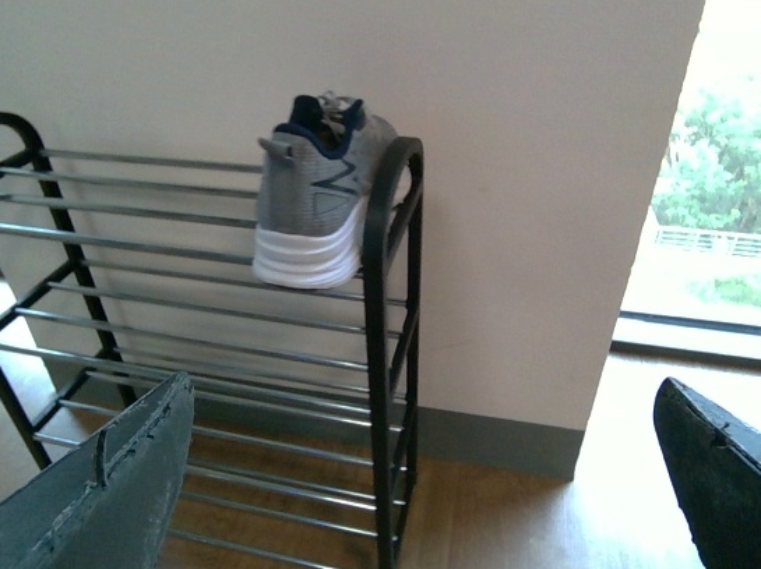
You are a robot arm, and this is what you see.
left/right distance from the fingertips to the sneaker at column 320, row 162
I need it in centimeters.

5.0 centimeters left.

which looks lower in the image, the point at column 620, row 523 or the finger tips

The point at column 620, row 523.

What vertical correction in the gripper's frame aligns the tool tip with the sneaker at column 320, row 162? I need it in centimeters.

6.2 centimeters down.

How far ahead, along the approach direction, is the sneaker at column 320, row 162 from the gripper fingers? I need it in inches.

11.8 inches.

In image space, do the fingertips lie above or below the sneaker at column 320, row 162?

Below.

